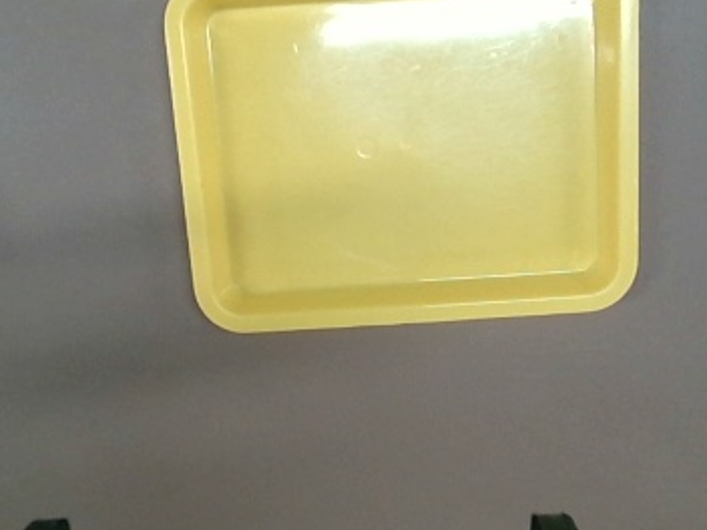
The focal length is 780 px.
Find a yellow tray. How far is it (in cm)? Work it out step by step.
Position in the image: (412, 290)
Edge pixels: (179, 155), (638, 125)
Size in the image = sqrt((638 - 179)^2 + (155 - 125)^2) = 460 px
Actual size: about 33.3 cm
Distance = focal length * actual size / size in the image = 780 * 33.3 / 460 = 56.5 cm
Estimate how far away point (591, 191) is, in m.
0.590
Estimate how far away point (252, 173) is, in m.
0.595
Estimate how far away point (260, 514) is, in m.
0.650
